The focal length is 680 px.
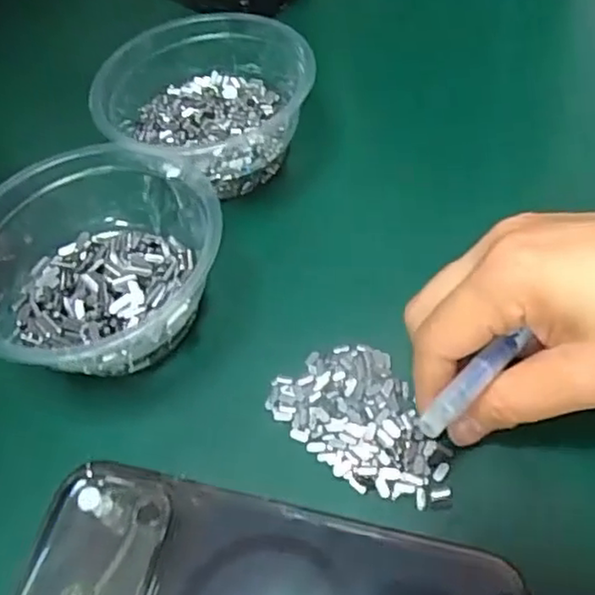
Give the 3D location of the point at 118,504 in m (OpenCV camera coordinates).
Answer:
(-0.057, 0.066, 0.226)

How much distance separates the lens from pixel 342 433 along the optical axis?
27.3cm

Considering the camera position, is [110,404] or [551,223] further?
[110,404]

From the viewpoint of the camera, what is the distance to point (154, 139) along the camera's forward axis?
0.360 metres

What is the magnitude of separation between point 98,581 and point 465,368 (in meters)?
0.137

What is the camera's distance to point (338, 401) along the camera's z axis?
27.9cm

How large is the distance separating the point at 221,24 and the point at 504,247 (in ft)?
0.746

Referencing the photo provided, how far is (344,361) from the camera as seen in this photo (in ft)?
0.958

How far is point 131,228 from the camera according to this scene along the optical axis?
1.075 feet

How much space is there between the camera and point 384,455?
10.44 inches

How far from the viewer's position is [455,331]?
0.232 m

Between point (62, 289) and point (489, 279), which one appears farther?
point (62, 289)

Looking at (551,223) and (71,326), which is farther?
(71,326)

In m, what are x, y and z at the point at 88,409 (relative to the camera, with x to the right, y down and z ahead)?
(-0.088, 0.047, 0.296)

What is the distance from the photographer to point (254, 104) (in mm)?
375

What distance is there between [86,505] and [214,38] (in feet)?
0.850

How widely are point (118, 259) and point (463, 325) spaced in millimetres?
171

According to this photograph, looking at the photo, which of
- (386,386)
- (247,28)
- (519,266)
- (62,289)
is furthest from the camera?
(247,28)

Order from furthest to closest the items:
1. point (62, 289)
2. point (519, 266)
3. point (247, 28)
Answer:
point (247, 28), point (62, 289), point (519, 266)

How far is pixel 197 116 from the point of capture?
36.9 cm

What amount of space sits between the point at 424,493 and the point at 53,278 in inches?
7.53

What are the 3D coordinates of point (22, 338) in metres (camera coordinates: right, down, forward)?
(-0.117, 0.017, 0.299)

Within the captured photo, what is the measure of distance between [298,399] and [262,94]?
184 mm
